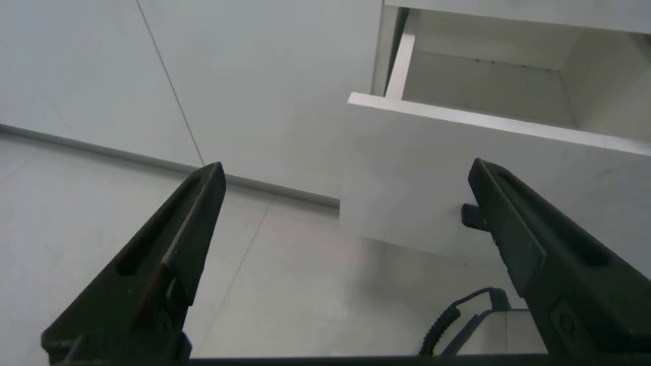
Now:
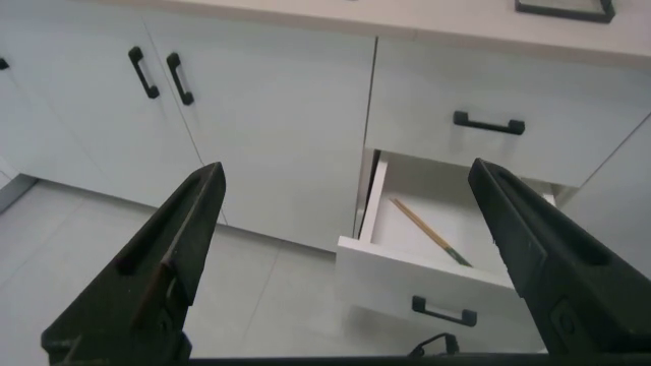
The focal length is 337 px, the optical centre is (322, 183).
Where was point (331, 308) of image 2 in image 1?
[333, 271]
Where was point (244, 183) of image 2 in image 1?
[220, 97]
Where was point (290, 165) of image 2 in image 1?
[279, 56]
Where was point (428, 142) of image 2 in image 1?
out of view
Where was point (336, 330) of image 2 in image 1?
[339, 298]
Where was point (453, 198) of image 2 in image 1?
[497, 110]
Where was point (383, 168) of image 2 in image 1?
[409, 45]
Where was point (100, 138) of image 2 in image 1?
[32, 40]
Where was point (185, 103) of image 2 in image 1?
out of view
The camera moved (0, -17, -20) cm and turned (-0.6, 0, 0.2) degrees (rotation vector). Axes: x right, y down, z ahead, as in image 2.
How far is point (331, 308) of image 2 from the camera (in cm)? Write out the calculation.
Same point in image 1: (333, 271)
Lens distortion: small
With the camera's turn undone = (333, 271) rotated by (0.6, 0, -0.2) degrees = (333, 267)
Shift in y = 267 - 308 = -41 px
Pixels from centre = 267 - 183 = 84 px
Depth = (focal length × move down - pixels from centre × move ahead) / shift = (337 × (-17) - 84 × (-20)) / (-41) = (-5729 - (-1680)) / (-41) = -4049 / (-41) = 98.8 cm
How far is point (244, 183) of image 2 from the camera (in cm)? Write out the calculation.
Same point in image 1: (220, 97)
Lens distortion: small
With the camera's turn undone = (220, 97) rotated by (0.6, 0, -0.2) degrees = (219, 94)
Shift in y = 94 - 183 = -89 px
Pixels from centre = 94 - 183 = -89 px
Depth = (focal length × move down - pixels from centre × move ahead) / shift = (337 × (-17) - (-89) × (-20)) / (-89) = (-5729 - 1780) / (-89) = -7509 / (-89) = 84.4 cm
